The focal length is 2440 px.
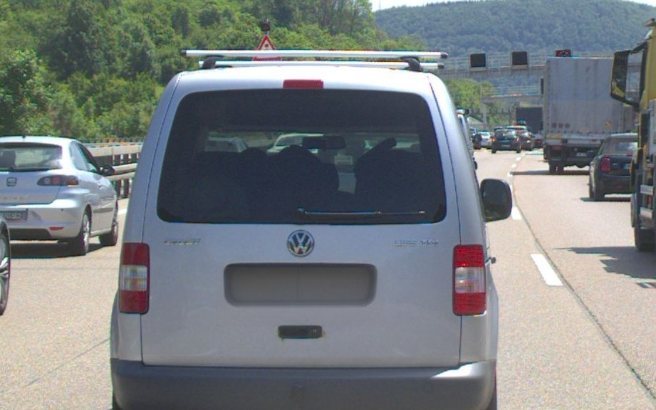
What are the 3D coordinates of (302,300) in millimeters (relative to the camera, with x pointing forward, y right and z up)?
(10107, -105, -394)

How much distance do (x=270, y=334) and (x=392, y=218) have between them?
71 cm

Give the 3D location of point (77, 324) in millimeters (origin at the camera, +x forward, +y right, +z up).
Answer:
(19258, -1958, -933)

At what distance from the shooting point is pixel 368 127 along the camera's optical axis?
12276 millimetres

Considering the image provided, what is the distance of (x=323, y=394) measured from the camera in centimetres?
1016

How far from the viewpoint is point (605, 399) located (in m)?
14.0

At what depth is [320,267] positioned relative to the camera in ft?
33.2

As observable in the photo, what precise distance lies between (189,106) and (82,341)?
25.3ft

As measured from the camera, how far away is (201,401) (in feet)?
33.4

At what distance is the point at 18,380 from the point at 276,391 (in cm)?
535

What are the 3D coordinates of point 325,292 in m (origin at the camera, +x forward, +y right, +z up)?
(10.24, -0.01, -0.37)

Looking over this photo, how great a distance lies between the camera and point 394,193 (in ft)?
34.0

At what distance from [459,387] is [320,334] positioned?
627 millimetres

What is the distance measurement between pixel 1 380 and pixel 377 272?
534 centimetres

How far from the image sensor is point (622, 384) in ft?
48.0

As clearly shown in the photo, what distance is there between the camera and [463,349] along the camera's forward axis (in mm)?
10220

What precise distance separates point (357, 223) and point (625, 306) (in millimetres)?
10532

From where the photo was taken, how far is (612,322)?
19435 mm
